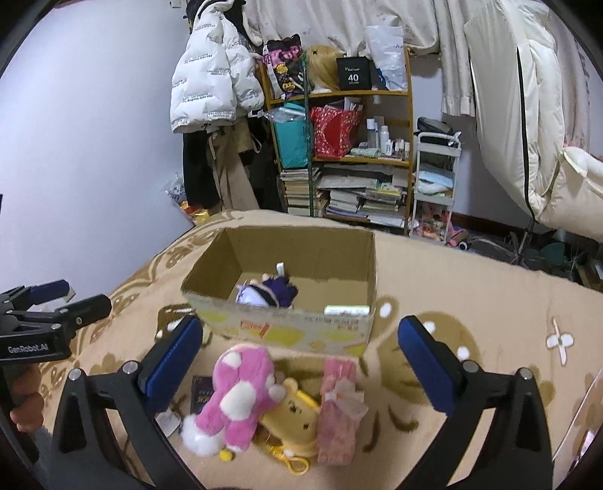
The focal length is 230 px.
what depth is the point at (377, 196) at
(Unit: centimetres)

109.2

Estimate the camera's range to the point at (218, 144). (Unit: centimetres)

106.9

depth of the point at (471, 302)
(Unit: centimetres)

31.7

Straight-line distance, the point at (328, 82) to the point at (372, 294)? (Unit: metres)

1.046

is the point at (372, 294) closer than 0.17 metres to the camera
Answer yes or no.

No

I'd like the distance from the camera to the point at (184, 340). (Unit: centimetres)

8.5

